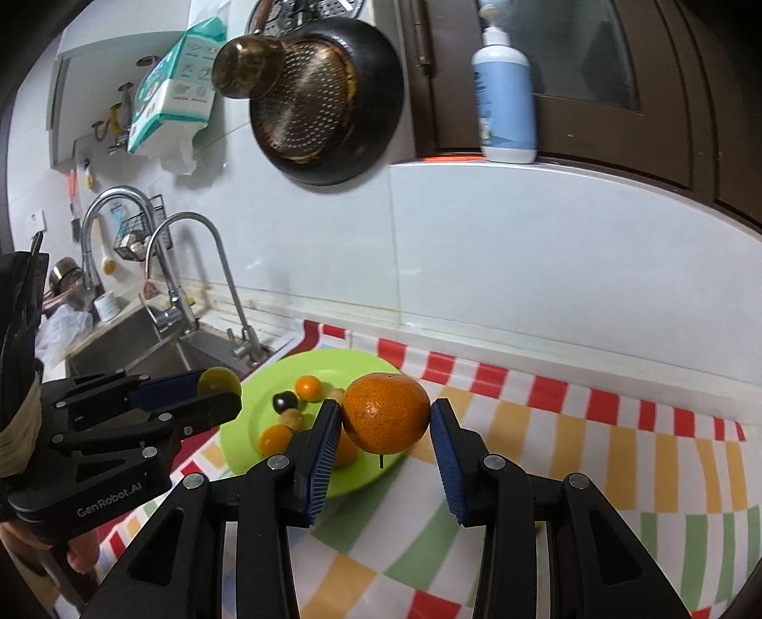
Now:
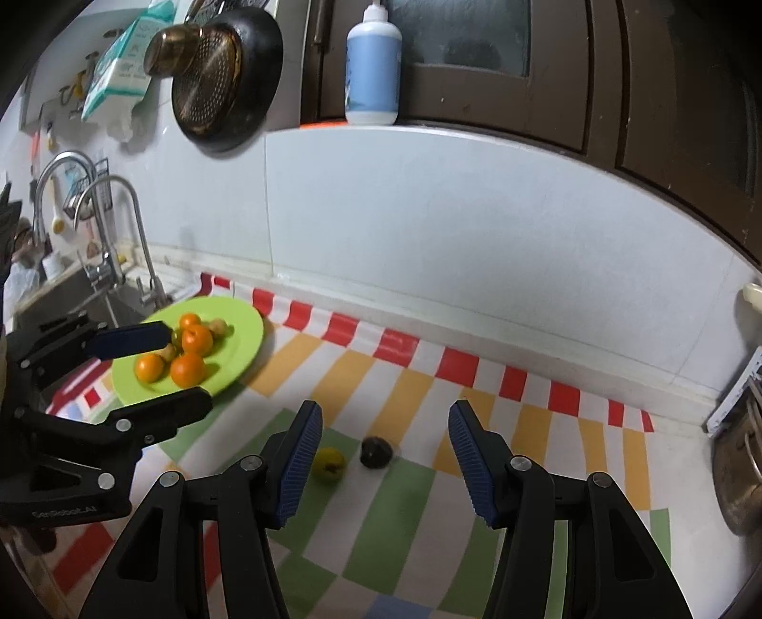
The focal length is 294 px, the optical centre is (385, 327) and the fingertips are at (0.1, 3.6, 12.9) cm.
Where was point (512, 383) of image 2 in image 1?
[637, 412]
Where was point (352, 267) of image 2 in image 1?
[497, 314]
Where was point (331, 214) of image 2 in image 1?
[477, 258]
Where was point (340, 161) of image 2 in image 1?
[487, 201]
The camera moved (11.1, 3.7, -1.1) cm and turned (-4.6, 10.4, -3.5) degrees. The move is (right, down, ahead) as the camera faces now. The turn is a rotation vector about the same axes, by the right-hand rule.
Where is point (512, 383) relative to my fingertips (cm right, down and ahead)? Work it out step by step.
Same point in image 1: (637, 412)
Lens distortion: too large to triangulate
Depth: about 29.7 cm
Right of the camera: about 13.9 cm
Down from the camera: about 6.1 cm
Offset = (right, down, depth) - fingertips = (13.9, 6.1, 29.7) - (0.1, 3.6, 12.9) = (13.8, 2.5, 16.8) cm
Is that point where the fingertips would close? no
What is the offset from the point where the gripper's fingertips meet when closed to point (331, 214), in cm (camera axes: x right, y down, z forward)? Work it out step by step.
Same point in image 1: (477, 258)
Lens distortion: too large to triangulate
Depth: about 31.1 cm
Right of the camera: about -6.1 cm
Down from the camera: about -12.9 cm
Offset = (right, down, depth) - fingertips = (-6.1, -12.9, 31.1) - (0.1, 3.6, 12.9) = (-6.2, -16.5, 18.2) cm
Is that point where the fingertips would close? no
